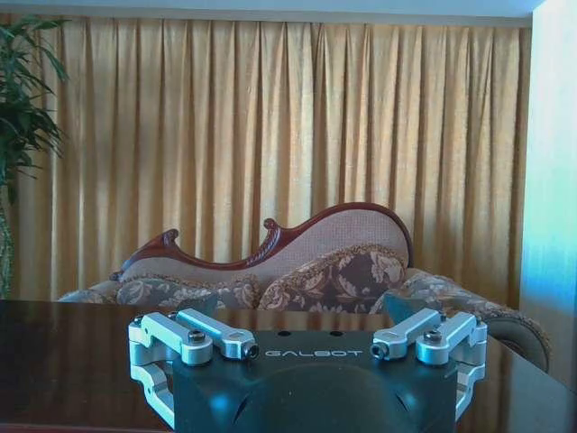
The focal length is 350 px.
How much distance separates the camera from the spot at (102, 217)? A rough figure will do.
The range from the camera to the spot at (102, 217) is 8 ft.

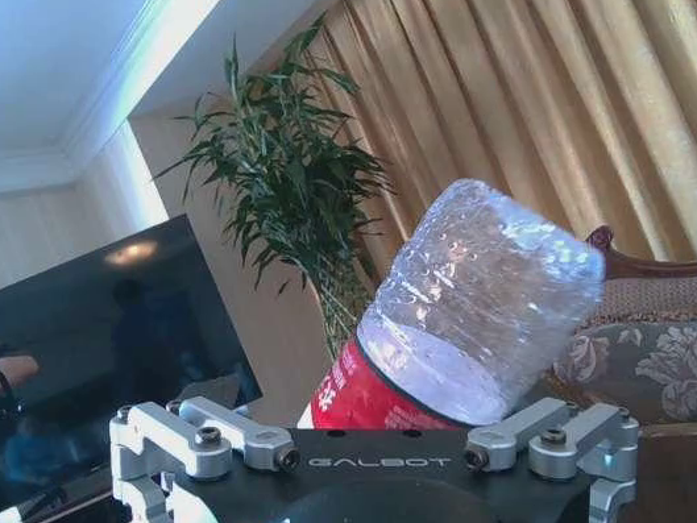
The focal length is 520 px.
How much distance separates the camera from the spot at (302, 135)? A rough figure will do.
The range from the camera to the spot at (302, 135) is 7 ft.

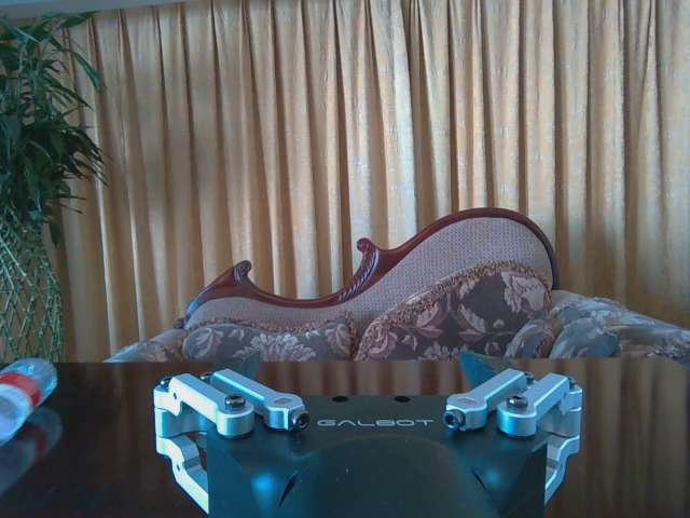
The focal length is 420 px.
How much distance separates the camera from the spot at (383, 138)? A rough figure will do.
The range from the camera to the spot at (383, 138) is 8 ft.

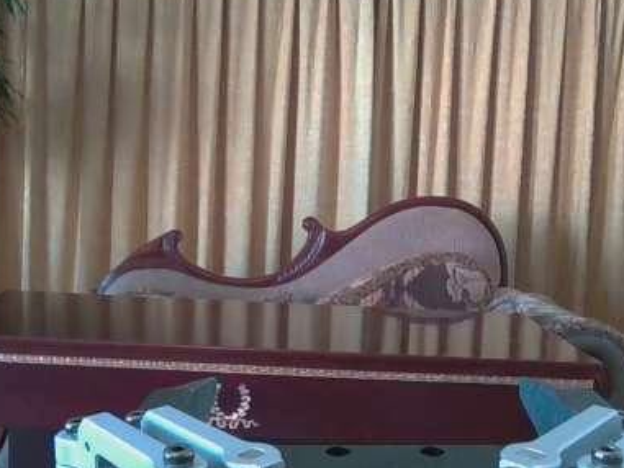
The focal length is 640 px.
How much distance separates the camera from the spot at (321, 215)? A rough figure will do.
The range from the camera to the spot at (321, 215) is 10 ft.

